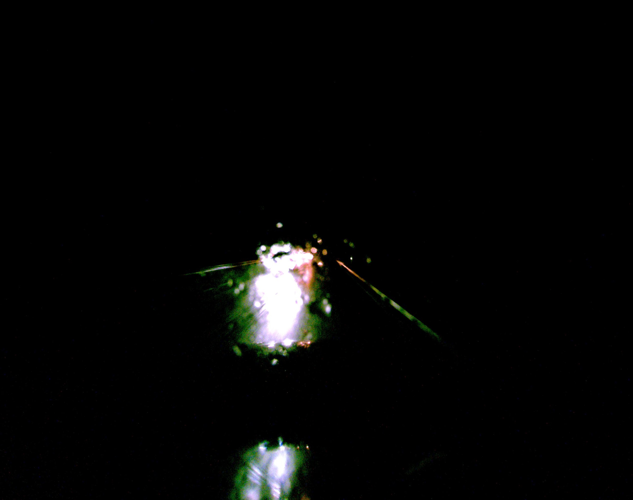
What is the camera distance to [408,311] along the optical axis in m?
5.52

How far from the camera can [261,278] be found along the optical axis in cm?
1302

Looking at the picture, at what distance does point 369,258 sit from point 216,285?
16.5 metres

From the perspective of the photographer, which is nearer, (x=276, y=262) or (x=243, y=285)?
(x=243, y=285)

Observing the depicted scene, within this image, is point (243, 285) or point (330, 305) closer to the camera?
point (330, 305)

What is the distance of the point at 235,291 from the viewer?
30.0 feet

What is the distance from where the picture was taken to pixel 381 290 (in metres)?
8.26

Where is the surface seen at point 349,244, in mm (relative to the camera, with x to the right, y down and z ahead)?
(5580, -901, 46407)

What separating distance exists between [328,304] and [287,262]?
12.8 m

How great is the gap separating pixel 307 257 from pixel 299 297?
1445 inches

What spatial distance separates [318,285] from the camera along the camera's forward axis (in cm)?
1039

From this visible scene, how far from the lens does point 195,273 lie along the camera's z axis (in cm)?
1110

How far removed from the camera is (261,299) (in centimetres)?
747

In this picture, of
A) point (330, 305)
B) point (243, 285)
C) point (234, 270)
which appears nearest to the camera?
point (330, 305)

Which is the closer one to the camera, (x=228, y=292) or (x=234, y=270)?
(x=228, y=292)

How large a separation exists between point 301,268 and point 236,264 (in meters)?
5.62

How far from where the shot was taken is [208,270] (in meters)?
12.4

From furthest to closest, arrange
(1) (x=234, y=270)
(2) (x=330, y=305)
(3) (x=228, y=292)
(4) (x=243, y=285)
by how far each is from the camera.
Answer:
(1) (x=234, y=270), (4) (x=243, y=285), (3) (x=228, y=292), (2) (x=330, y=305)

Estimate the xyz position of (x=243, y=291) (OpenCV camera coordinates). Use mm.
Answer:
(-2974, 1635, 9080)

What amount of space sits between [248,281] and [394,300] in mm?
7902

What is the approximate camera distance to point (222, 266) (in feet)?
47.6

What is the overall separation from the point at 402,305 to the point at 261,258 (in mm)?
19657

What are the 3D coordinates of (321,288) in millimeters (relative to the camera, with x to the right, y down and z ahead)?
(44, 1595, 9620)
